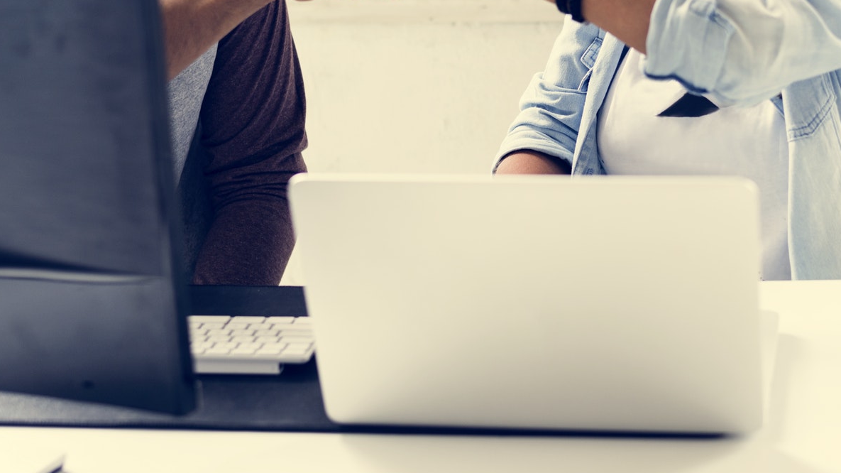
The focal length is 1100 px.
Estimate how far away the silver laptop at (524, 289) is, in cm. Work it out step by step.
Edge pixels: (307, 304), (759, 304)
Actual span ~ 31.4 cm
Span in pixels = 759 - 307 = 452 px
Depth = focal length * actual span / span in pixels = 1100 * 31.4 / 452 = 76.4 cm
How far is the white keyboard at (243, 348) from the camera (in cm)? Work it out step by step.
Edge pixels: (190, 344), (314, 346)
Actual span ~ 10.7 cm
Span in pixels = sqrt((314 - 190)**2 + (346 - 344)**2) = 124 px
Depth = focal length * actual span / span in pixels = 1100 * 10.7 / 124 = 94.9 cm
